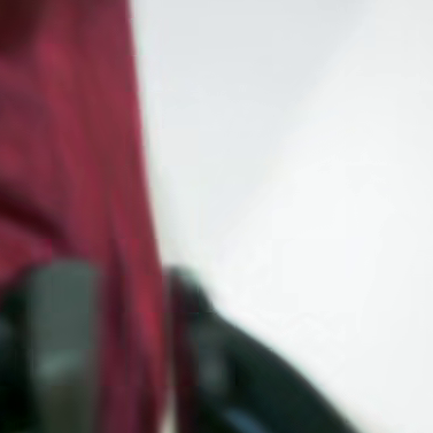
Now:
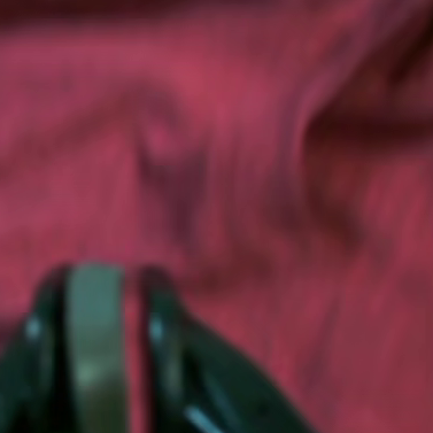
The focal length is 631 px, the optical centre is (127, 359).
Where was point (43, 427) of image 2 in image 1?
on the gripper
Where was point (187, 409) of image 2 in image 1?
on the gripper
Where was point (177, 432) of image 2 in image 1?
on the gripper
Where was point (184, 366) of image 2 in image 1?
on the gripper
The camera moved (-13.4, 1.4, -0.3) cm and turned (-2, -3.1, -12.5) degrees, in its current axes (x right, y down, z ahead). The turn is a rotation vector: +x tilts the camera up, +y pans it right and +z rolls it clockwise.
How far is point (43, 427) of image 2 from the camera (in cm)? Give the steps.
Match in image 1: it moves with the camera, so can't triangulate
Depth ≈ 9.1 cm
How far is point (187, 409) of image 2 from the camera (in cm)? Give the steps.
Match in image 1: it moves with the camera, so can't triangulate
Depth ≈ 8.8 cm
